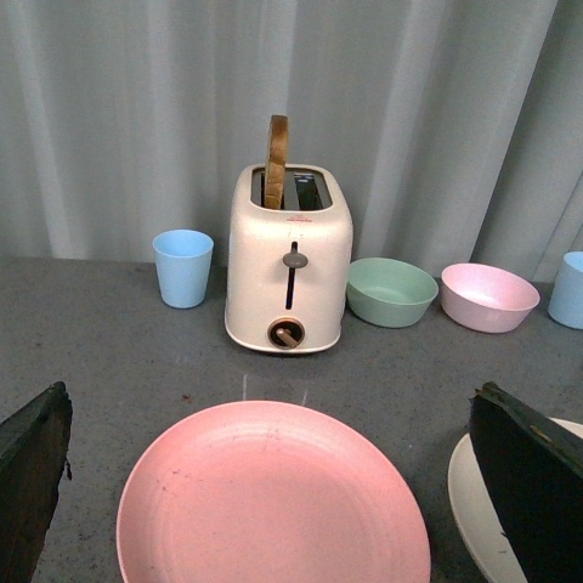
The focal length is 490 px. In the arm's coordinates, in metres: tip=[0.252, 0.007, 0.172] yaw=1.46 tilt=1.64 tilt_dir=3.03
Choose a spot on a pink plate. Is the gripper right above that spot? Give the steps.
Pink plate: at (254, 491)
Going straight down, the gripper lands: below the picture
Offset right in the picture ≈ 0.025 m
Offset up in the picture ≈ 0.213 m
Picture right, in the arm's axes = (cos(yaw), sin(yaw)) = (cos(1.46), sin(1.46)) = (0.111, 0.994)
Picture up, in the arm's axes = (-sin(yaw), cos(yaw)) = (-0.994, 0.111)
Move = offset right * picture right + offset up * picture up = 0.025 * (0.111, 0.994) + 0.213 * (-0.994, 0.111) = (-0.209, 0.048) m
Goal = tip + move = (0.252, 0.007) + (-0.209, 0.048) = (0.043, 0.055) m
Distance to move = sqrt((-0.209)^2 + 0.048^2) = 0.214 m
Lined up (within 0.02 m)? 0.214 >= 0.02, so no
